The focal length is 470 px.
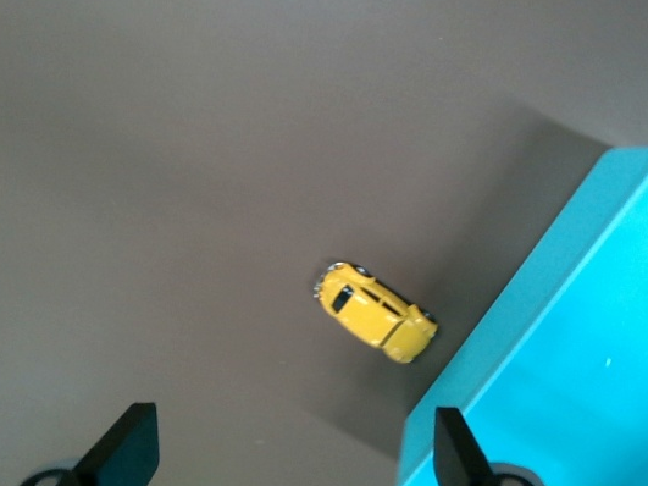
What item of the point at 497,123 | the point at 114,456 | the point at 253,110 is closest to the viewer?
the point at 114,456

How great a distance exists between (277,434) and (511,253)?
0.930 feet

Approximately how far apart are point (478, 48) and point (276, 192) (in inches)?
7.68

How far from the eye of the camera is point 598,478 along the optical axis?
1.404 feet

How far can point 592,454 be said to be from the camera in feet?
1.39

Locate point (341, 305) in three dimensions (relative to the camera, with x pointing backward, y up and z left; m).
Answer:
(-0.391, -0.052, -0.014)

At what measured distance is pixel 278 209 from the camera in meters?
0.41

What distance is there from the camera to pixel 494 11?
0.34 meters

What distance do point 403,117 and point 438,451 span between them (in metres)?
0.28

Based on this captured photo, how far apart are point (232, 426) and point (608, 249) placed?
0.38 meters

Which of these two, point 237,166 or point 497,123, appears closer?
point 497,123

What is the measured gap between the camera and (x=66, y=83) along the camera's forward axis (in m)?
0.41

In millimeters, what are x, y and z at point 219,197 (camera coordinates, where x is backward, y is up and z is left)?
(-413, 40, 91)

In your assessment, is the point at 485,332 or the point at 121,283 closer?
the point at 485,332

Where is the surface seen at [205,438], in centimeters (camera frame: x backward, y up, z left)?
(-48.4, -20.1, 12.2)

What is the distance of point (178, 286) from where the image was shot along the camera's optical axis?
1.450 feet

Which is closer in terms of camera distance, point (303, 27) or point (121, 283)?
point (303, 27)

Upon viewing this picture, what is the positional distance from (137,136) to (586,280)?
1.307 ft

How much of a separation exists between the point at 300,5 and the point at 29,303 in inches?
15.11

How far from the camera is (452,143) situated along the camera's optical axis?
372mm

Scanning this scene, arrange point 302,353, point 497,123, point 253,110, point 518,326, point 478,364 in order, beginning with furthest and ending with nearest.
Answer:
point 302,353 > point 253,110 > point 497,123 > point 478,364 > point 518,326

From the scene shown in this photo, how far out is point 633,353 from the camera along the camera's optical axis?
39.4cm

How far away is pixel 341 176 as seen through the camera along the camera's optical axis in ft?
1.29
